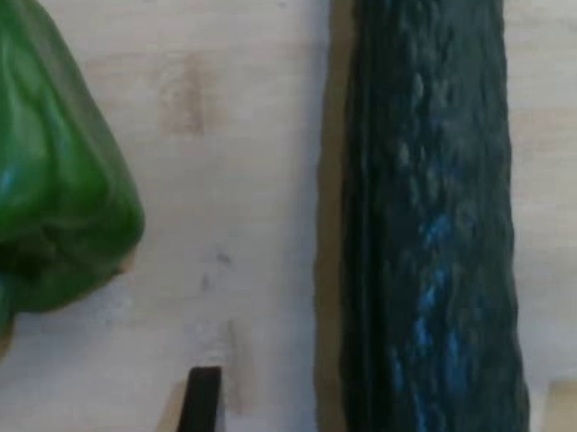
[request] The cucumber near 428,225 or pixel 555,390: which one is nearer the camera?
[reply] Pretty sure it's the cucumber near 428,225.
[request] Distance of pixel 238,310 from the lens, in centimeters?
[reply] Around 21.5 centimeters.
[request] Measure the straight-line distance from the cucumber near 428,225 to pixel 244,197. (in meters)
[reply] roughly 0.057 meters
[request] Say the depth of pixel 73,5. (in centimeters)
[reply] The depth is 23.5 centimeters.
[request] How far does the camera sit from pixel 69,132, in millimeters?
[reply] It's 165 millimeters away.
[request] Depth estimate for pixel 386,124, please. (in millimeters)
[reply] Looks like 193 millimeters.
